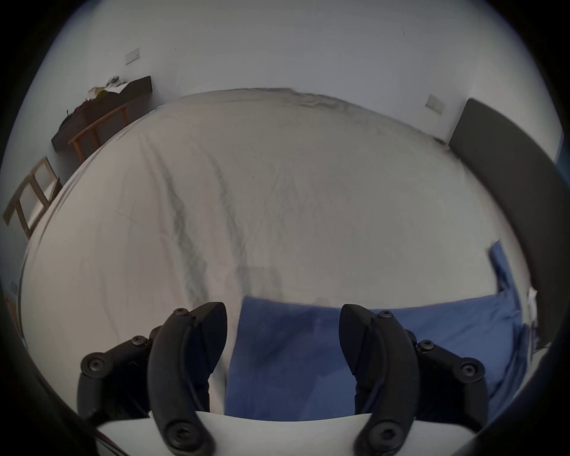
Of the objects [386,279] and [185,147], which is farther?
[185,147]

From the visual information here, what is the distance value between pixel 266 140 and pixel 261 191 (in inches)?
6.50

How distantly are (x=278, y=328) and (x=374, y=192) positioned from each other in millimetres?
233

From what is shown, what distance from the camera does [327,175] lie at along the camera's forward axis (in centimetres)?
25.2

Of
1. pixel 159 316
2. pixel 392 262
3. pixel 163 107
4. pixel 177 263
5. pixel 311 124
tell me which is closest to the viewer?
pixel 159 316

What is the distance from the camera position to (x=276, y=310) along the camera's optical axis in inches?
5.08

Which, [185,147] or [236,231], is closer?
[236,231]

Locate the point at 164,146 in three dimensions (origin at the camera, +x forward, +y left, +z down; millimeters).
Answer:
(291, 273, -187)

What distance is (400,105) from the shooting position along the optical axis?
0.73m

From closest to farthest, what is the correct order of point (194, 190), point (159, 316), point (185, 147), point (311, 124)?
point (159, 316) < point (194, 190) < point (185, 147) < point (311, 124)

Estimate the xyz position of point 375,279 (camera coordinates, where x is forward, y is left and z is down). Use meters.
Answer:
(0.153, -0.093, 0.052)

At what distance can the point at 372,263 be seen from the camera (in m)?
0.16

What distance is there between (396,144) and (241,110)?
51.7cm

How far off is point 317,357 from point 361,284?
0.08 m

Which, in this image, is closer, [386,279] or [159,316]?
[159,316]

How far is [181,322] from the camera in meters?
0.07

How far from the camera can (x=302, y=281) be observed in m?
0.15

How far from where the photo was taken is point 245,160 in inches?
10.13

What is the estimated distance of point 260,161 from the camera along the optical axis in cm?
25.9

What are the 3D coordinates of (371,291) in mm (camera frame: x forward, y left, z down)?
(145, -84, 61)

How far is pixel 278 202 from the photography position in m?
0.20

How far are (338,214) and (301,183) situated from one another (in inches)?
2.70

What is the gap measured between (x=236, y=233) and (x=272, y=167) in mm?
129
